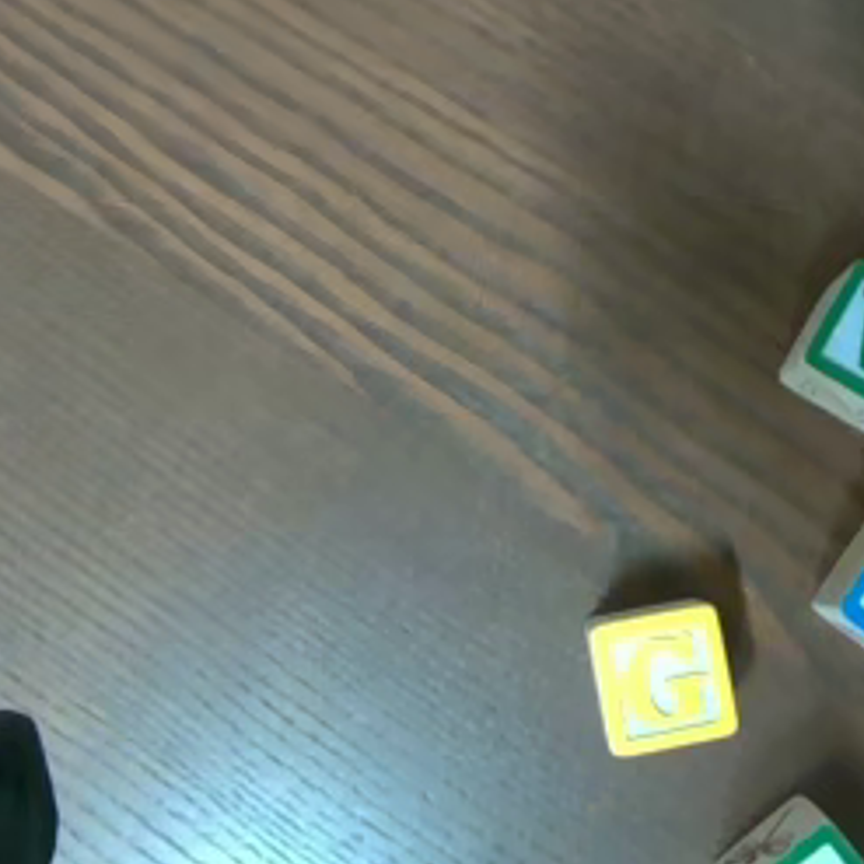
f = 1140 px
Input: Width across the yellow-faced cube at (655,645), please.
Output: Roughly 1.2 in.
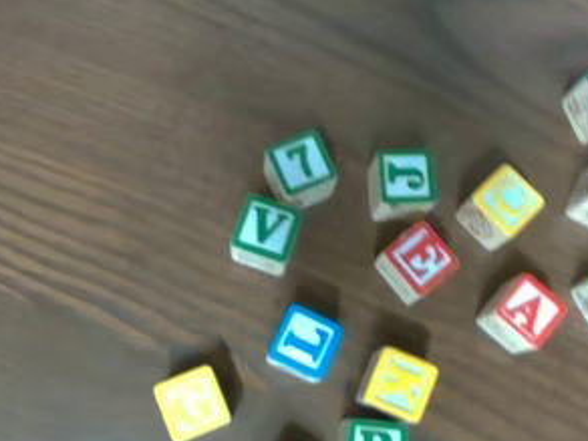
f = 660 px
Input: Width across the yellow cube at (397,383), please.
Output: Roughly 1.3 in.
